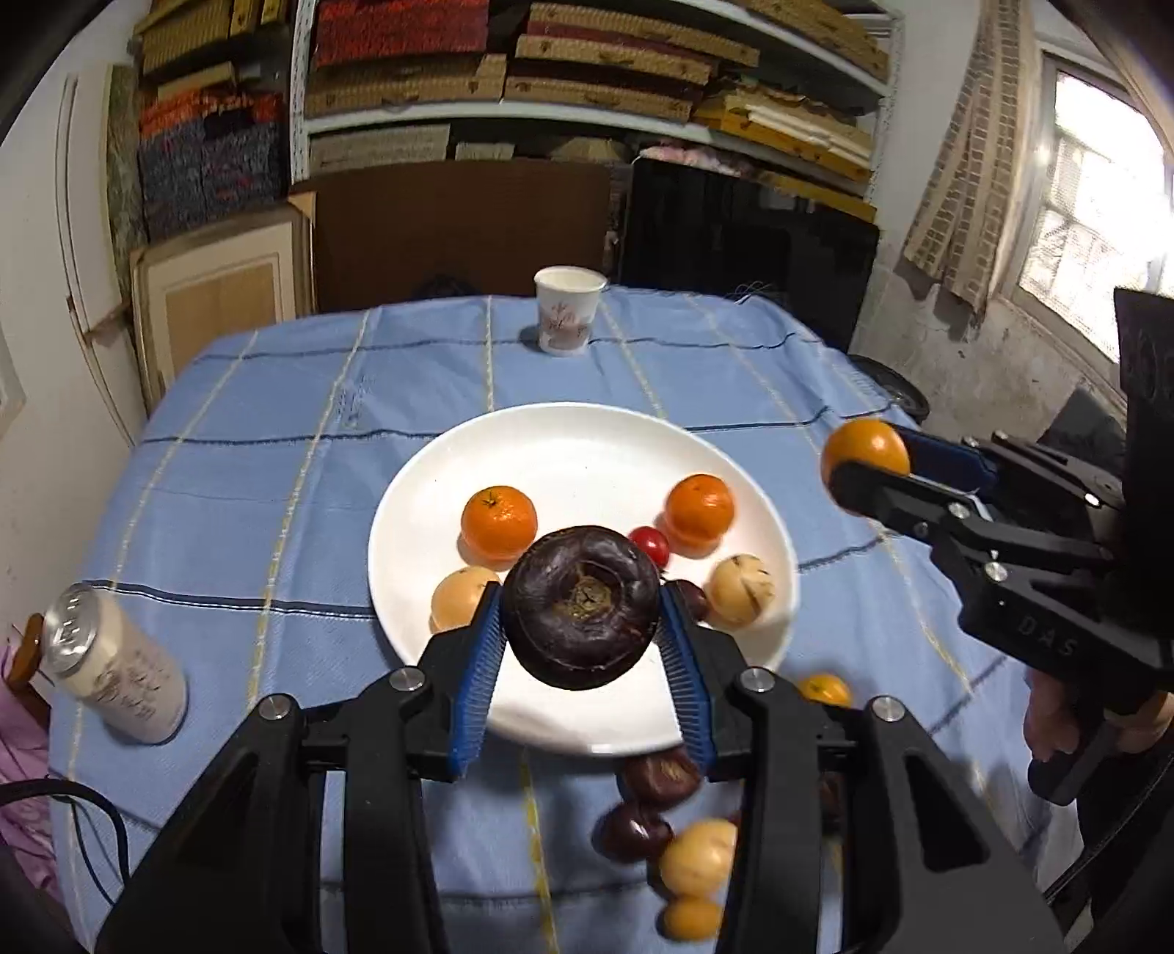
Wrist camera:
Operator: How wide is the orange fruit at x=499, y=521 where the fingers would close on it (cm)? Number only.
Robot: 4.4
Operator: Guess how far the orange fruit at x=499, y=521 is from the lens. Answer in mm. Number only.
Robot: 251
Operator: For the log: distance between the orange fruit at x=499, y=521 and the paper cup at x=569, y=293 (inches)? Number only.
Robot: 10.6
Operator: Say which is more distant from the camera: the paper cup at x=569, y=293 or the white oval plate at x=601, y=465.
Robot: paper cup
